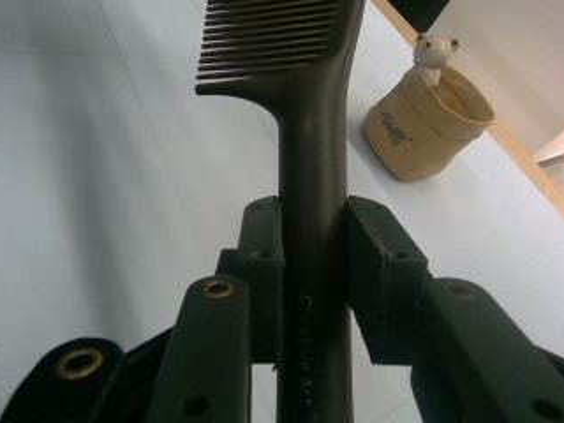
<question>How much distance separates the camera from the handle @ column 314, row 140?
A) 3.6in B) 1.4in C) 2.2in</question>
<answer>A</answer>
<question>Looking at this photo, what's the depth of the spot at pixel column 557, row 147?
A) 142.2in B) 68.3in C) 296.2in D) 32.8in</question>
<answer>B</answer>
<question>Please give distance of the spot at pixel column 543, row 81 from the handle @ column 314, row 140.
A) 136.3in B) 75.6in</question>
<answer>B</answer>
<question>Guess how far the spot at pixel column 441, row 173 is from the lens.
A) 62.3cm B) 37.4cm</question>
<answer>B</answer>
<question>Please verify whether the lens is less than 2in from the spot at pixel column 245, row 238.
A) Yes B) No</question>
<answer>B</answer>
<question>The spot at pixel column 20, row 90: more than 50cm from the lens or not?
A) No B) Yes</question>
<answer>A</answer>
